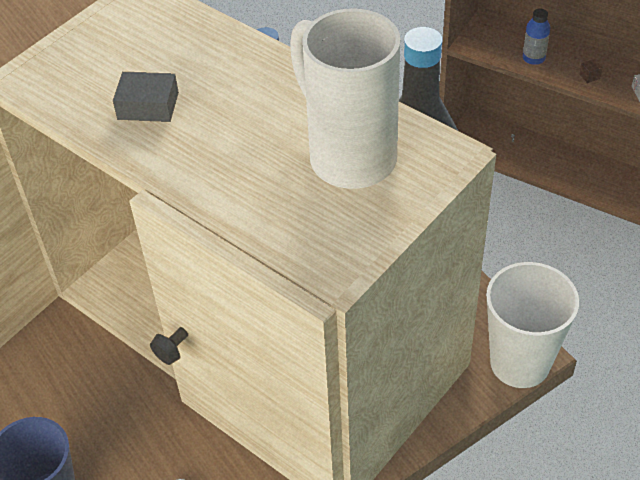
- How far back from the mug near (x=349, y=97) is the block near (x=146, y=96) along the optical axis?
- 11.1cm
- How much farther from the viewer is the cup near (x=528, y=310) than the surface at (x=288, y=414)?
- 15.2cm
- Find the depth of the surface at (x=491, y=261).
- 227.3cm
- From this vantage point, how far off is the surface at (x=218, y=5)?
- 286.9cm
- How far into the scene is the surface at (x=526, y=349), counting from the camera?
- 92.8cm
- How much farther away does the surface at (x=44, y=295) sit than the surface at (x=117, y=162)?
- 25.5cm
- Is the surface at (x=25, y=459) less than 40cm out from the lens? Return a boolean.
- False
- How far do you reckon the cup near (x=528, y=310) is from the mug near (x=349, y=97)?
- 37.1cm
